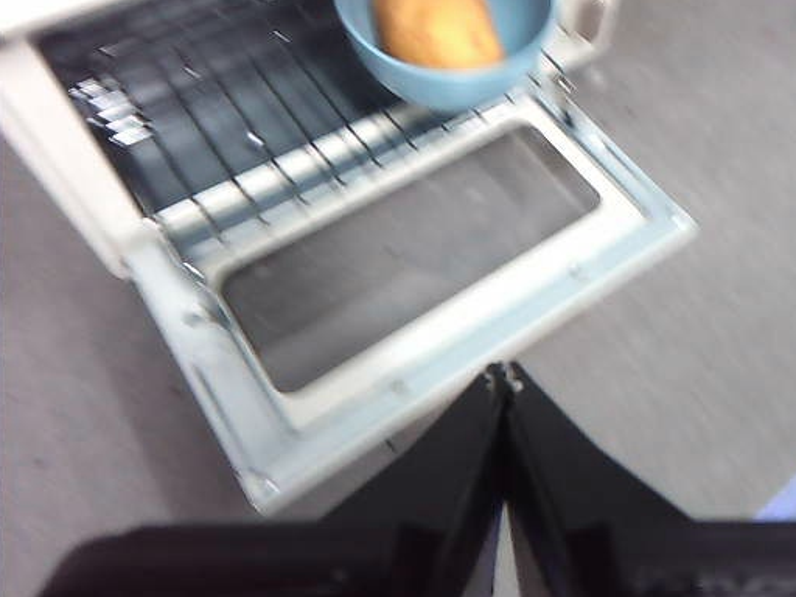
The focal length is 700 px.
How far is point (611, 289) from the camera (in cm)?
45.4
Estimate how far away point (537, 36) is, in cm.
40.4
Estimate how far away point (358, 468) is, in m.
0.384
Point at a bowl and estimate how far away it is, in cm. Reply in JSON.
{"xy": [459, 87], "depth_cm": 38.4}
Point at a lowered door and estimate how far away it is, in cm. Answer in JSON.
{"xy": [459, 322], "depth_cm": 39.0}
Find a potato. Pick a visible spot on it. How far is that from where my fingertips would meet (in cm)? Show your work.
Where the fingertips would meet: pixel (508, 412), depth ≈ 12.3 cm
Potato: pixel (437, 11), depth ≈ 39.0 cm
Forward = object depth − fingertip depth = 39.0 − 12.3 = 26.7 cm
Right of the fingertips ≈ -3.7 cm
Down from the fingertips ≈ -15.8 cm
Distance = √(forward² + right² + down²) = √(26.7² + (-3.7)² + (-15.8)²) = 31.2 cm
